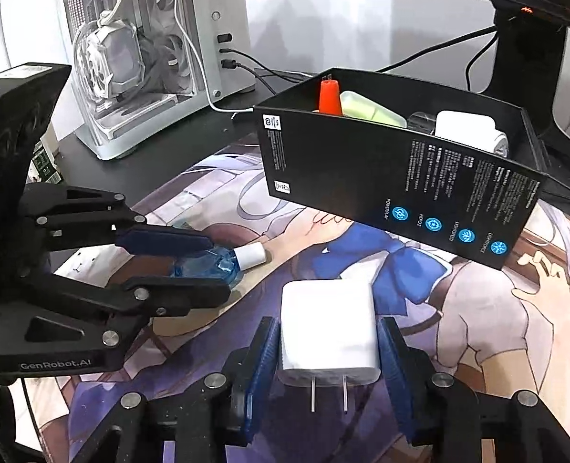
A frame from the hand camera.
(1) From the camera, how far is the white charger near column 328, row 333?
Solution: about 11.1 cm
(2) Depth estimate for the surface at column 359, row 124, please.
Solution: about 14.3 cm
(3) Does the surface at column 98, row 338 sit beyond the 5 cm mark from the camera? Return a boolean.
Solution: true
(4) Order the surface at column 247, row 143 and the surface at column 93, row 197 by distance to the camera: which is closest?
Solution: the surface at column 93, row 197
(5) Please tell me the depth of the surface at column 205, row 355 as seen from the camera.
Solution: about 13.8 cm
